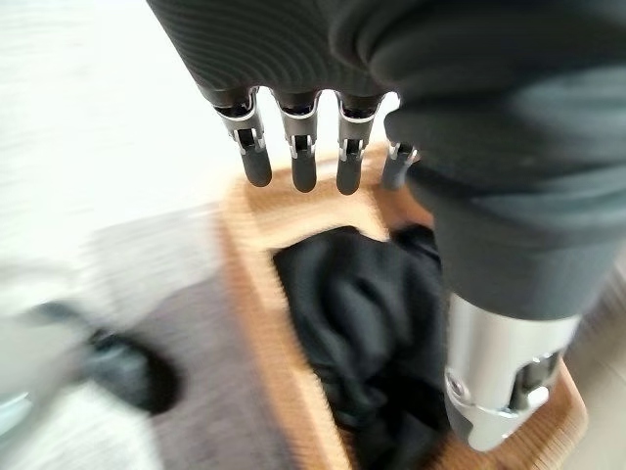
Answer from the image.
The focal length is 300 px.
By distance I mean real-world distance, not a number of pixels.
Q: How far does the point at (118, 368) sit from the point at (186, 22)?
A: 39.4 cm
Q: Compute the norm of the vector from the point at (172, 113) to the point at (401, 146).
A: 47.8 cm
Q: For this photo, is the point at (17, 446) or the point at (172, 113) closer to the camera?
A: the point at (17, 446)
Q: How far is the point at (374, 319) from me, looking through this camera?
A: 23.8 cm
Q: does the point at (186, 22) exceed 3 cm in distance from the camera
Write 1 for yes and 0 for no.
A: 1
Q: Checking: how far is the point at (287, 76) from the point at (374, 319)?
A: 19.3 cm
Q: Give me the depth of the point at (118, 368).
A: 35.1 cm
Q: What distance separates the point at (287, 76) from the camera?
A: 8.2 cm
